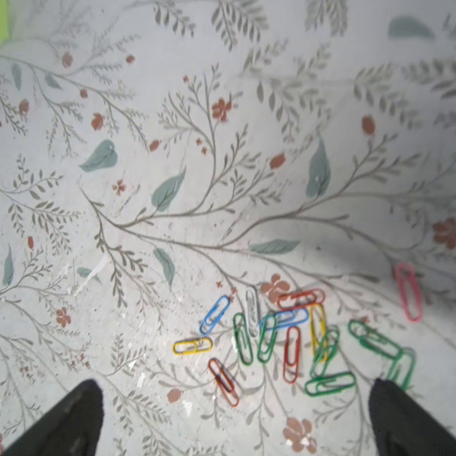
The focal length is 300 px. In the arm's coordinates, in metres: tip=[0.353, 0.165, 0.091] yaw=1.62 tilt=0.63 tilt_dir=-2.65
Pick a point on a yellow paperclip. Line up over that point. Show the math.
Yellow paperclip: pixel (201, 345)
Where the gripper would land: (283, 337)
Gap right in the image ≈ -0.051 m
Gap up in the image ≈ -0.008 m
Image right, in the arm's axes = (cos(yaw), sin(yaw)) = (cos(1.62), sin(1.62)) = (-0.049, 0.999)
Image up, in the arm's axes = (-sin(yaw), cos(yaw)) = (-0.999, -0.049)
Move = gap right × image right + gap up × image up = -0.051 × (-0.049, 0.999) + (-0.008) × (-0.999, -0.049) = (0.010, -0.051) m
New position = tip + move = (0.353, 0.165) + (0.010, -0.051) = (0.363, 0.114) m
Distance to move = √(0.010² + (-0.051)²) = 0.052 m
Lined up before the move (within 0.02 m)? 0.052 ≥ 0.02, so no
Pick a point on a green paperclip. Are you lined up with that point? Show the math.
Green paperclip: pixel (243, 342)
Where the gripper would land: (283, 337)
Gap right in the image ≈ -0.024 m
Gap up in the image ≈ -0.004 m
Image right, in the arm's axes = (cos(yaw), sin(yaw)) = (cos(1.62), sin(1.62)) = (-0.049, 0.999)
Image up, in the arm's axes = (-sin(yaw), cos(yaw)) = (-0.999, -0.049)
Move = gap right × image right + gap up × image up = -0.024 × (-0.049, 0.999) + (-0.004) × (-0.999, -0.049) = (0.005, -0.024) m
New position = tip + move = (0.353, 0.165) + (0.005, -0.024) = (0.358, 0.141) m
Distance to move = √(0.005² + (-0.024)²) = 0.025 m
Lined up (within 0.02 m)? 0.025 ≥ 0.02, so no
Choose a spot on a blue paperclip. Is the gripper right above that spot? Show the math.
Blue paperclip: pixel (213, 318)
Where the gripper would land: (283, 337)
Gap right in the image ≈ -0.043 m
Gap up in the image ≈ 0.008 m
Image right, in the arm's axes = (cos(yaw), sin(yaw)) = (cos(1.62), sin(1.62)) = (-0.049, 0.999)
Image up, in the arm's axes = (-sin(yaw), cos(yaw)) = (-0.999, -0.049)
Move = gap right × image right + gap up × image up = -0.043 × (-0.049, 0.999) + 0.008 × (-0.999, -0.049) = (-0.006, -0.043) m
New position = tip + move = (0.353, 0.165) + (-0.006, -0.043) = (0.347, 0.122) m
Distance to move = √((-0.006)² + (-0.043)²) = 0.043 m
Lined up (within 0.02 m)? 0.043 ≥ 0.02, so no
